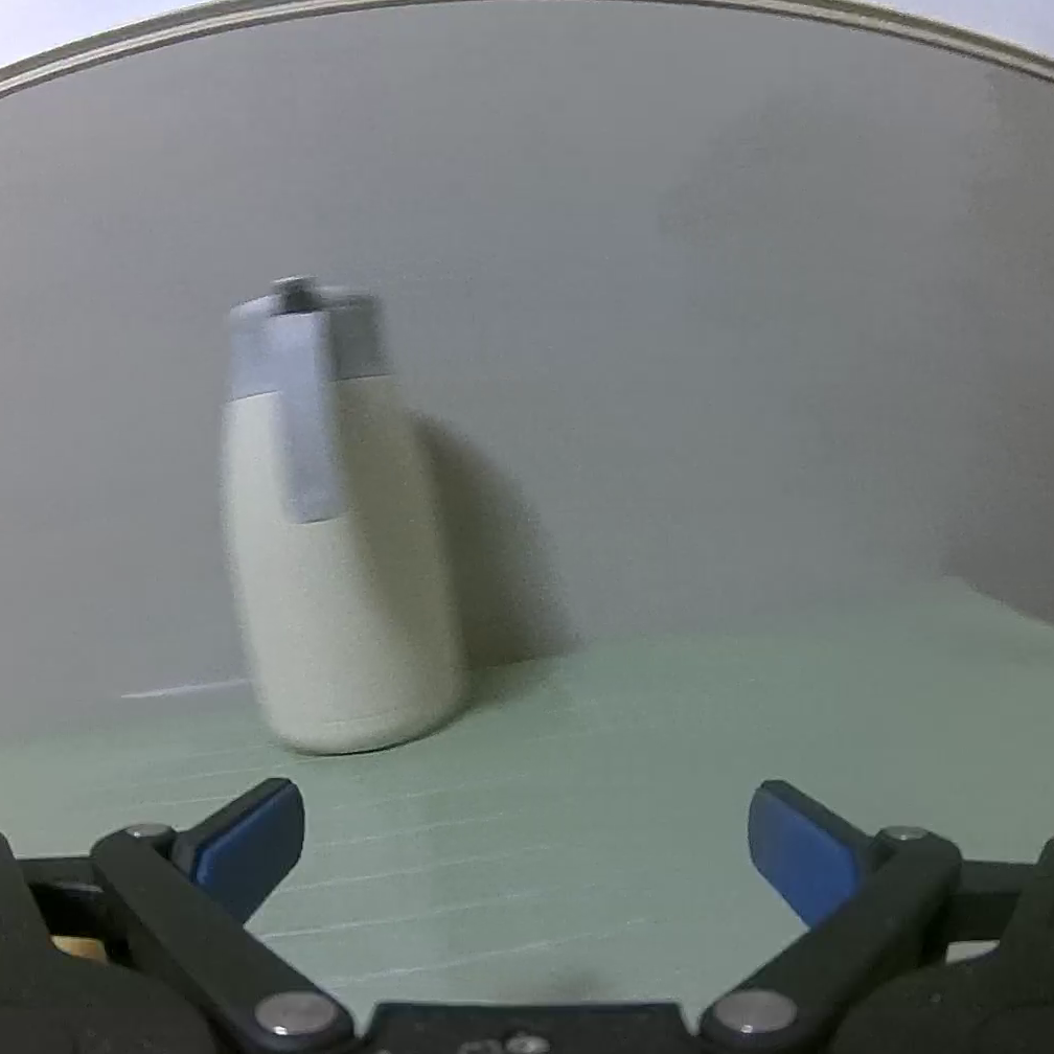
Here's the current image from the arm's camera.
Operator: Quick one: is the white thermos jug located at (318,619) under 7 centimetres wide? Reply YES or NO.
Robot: NO
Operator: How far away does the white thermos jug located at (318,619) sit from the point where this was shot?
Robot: 43.2 centimetres
